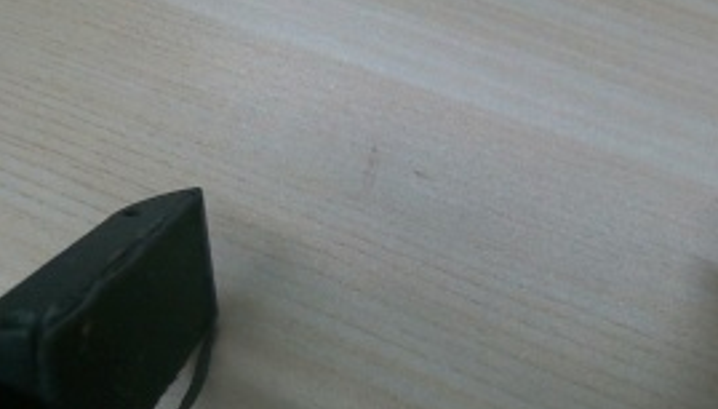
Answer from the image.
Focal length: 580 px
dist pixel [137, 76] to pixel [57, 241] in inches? 1.5 inches.
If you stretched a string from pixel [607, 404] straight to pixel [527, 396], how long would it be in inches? 0.5 inches.
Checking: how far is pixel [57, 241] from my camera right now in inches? 4.4 inches.
